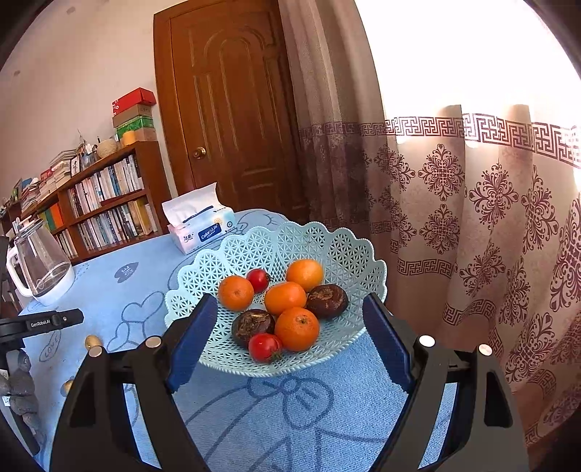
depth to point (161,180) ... 111.6cm
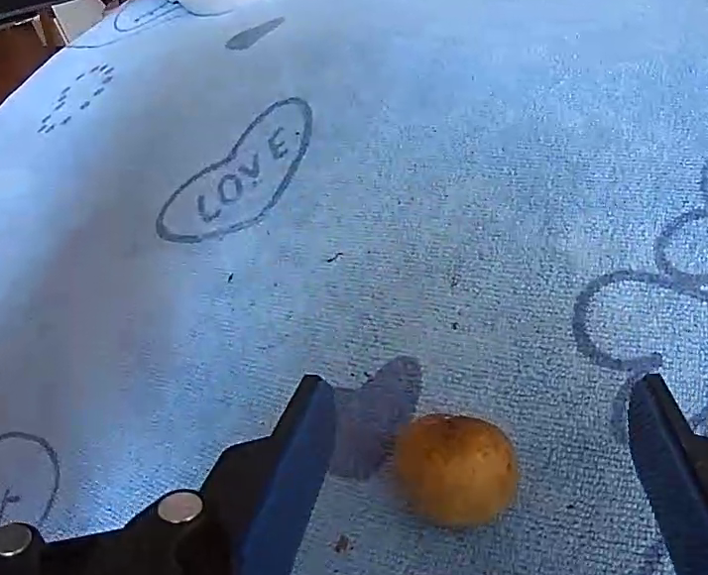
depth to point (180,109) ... 29.6cm
